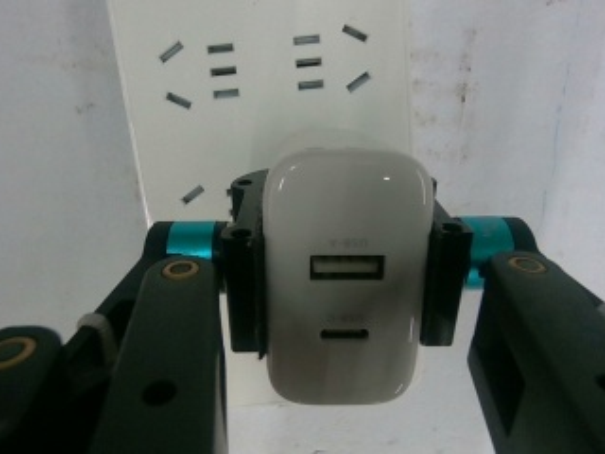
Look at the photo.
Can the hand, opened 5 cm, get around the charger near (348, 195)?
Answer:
yes
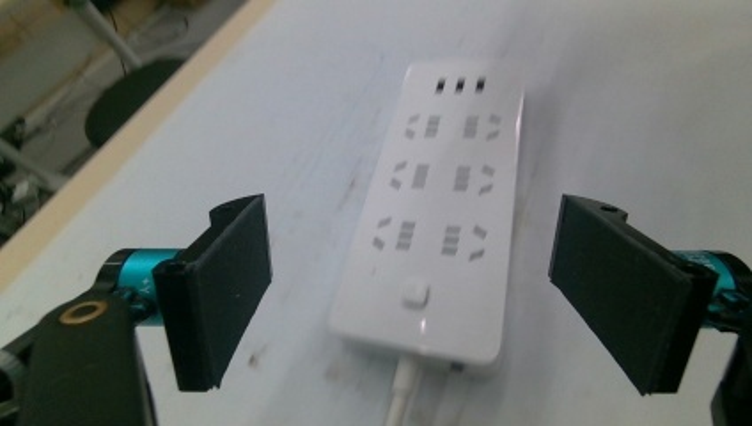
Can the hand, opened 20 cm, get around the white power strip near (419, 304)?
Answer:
yes
